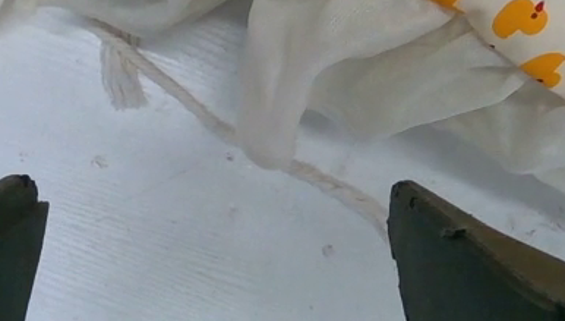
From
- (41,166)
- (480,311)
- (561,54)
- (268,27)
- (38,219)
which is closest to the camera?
(480,311)

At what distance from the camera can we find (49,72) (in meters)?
0.335

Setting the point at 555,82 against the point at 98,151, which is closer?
the point at 555,82

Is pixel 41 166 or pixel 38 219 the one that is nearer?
pixel 38 219

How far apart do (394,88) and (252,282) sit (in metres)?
0.163

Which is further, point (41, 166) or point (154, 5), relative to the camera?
point (41, 166)

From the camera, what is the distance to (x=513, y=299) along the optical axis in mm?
86

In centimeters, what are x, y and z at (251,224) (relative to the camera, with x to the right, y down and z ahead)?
(-1.8, 3.6, 36.0)

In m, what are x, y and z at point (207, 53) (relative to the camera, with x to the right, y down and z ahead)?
(-0.042, -0.059, 0.347)

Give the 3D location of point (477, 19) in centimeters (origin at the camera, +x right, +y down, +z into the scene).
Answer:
(6.4, -4.6, 21.0)

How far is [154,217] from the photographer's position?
1.154ft

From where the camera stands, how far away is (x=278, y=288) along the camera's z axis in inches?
14.42

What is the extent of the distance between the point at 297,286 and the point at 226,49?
140 mm

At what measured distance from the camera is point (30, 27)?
331mm

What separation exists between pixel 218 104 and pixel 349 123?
9.9 cm

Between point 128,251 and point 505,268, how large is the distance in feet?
0.940

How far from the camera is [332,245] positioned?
1.208 feet

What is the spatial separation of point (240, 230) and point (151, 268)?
54mm

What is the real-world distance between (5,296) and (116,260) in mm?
232

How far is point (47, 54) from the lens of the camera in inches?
13.15

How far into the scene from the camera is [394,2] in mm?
219

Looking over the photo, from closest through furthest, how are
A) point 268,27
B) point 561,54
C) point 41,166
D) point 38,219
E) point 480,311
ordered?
point 480,311 < point 38,219 < point 561,54 < point 268,27 < point 41,166

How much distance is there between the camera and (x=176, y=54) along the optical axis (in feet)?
1.131
